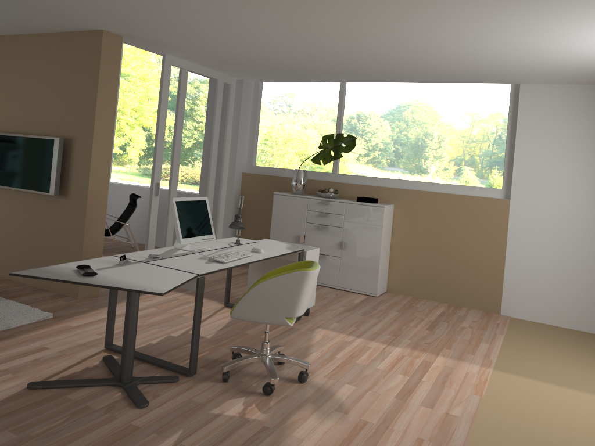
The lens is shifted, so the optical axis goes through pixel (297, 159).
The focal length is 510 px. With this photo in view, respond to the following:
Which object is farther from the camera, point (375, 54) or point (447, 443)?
point (375, 54)

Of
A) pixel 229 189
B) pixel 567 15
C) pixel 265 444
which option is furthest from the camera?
pixel 229 189

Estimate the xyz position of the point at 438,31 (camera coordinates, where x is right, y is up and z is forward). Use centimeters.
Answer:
(111, 101, 401)

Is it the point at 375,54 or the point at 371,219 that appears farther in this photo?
the point at 371,219

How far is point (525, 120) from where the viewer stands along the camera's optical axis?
18.9ft

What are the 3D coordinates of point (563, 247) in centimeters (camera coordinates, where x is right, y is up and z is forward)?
(288, -95, 553)

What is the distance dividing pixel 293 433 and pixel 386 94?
4.62 m

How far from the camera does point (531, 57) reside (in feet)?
15.1

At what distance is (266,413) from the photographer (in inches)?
119

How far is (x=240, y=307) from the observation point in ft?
11.1

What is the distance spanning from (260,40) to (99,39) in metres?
1.59

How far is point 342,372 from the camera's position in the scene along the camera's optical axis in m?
3.73

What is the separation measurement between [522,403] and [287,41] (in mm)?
3469

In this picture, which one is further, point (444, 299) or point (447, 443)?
point (444, 299)

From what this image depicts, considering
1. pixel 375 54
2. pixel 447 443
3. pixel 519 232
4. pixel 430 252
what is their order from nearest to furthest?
pixel 447 443 → pixel 375 54 → pixel 519 232 → pixel 430 252

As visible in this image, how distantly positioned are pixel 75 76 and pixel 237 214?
7.43ft

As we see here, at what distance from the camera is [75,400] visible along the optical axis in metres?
2.98

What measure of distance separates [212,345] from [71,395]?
1.21 meters

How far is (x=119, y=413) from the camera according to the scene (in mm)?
2875

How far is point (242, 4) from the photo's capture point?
3789 mm

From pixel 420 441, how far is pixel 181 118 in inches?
179

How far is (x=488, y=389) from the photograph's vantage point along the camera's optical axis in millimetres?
3657

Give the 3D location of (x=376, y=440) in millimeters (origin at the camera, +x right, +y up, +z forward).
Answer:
(439, -1554, 2830)
